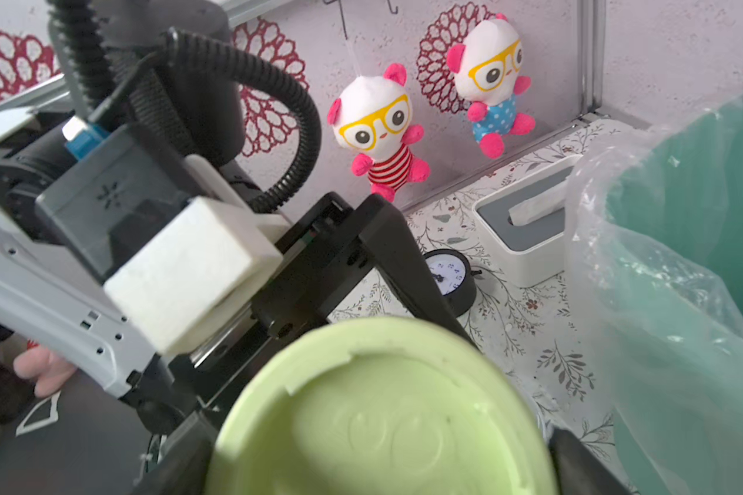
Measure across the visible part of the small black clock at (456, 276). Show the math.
True size ≈ 8.2 cm
Opposite edges: (442, 249), (471, 305)
Size in the image = √((471 − 442)² + (305 − 249)²) = 63 px
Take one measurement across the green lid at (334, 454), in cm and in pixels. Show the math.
True size ≈ 6.5 cm
Opposite edges: (214, 454), (548, 454)
Size in the image = 548 − 214 = 334 px
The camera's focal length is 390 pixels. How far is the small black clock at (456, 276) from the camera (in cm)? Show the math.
Depth = focal length × true size ÷ size in the image = 390 × 8.2 ÷ 63 = 50.8 cm
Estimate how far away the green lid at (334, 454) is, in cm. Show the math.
Depth = focal length × true size ÷ size in the image = 390 × 6.5 ÷ 334 = 7.6 cm
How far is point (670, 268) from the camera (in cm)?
16.1
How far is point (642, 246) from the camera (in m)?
0.172
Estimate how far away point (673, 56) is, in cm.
59.7
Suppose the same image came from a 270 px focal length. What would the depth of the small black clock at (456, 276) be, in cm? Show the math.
Depth = focal length × true size ÷ size in the image = 270 × 8.2 ÷ 63 = 35.1 cm
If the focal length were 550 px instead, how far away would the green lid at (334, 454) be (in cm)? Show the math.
Depth = focal length × true size ÷ size in the image = 550 × 6.5 ÷ 334 = 10.7 cm
